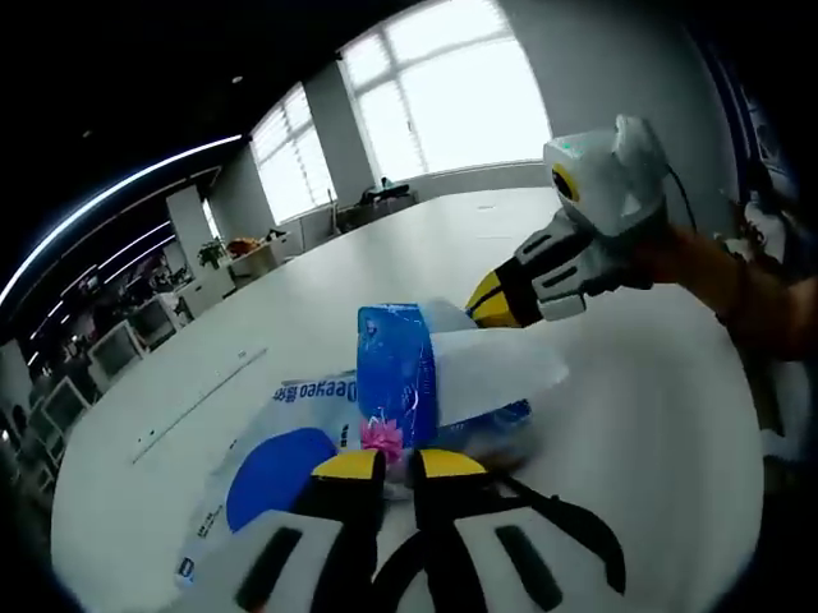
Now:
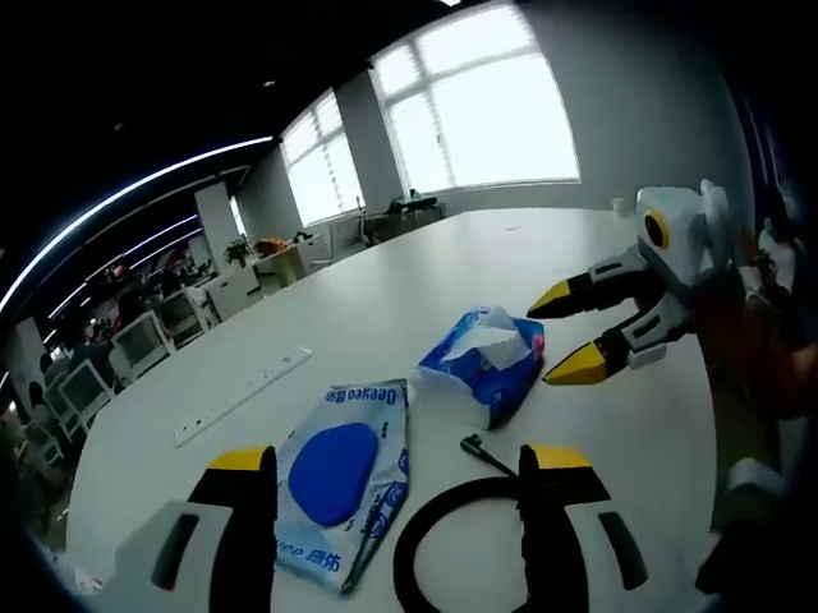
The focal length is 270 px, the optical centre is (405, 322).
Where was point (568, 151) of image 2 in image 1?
[543, 131]
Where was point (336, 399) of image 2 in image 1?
[286, 397]
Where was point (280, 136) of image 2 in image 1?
[249, 134]
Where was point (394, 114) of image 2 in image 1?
[363, 103]
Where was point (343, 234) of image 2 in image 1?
[315, 228]
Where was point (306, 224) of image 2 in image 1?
[278, 221]
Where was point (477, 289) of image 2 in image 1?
[455, 262]
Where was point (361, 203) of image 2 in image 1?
[332, 196]
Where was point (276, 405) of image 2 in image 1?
[226, 409]
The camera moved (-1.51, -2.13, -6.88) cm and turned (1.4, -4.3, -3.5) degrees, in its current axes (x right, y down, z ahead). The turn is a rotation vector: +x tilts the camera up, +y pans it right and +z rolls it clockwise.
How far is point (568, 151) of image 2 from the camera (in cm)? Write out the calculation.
In image 1: (543, 131)
Lens distortion: too large to triangulate
Depth by eye ≈ 136.8 cm
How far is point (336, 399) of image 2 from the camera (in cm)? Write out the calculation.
In image 1: (286, 397)
Lens distortion: too large to triangulate
Depth by eye ≈ 29.7 cm
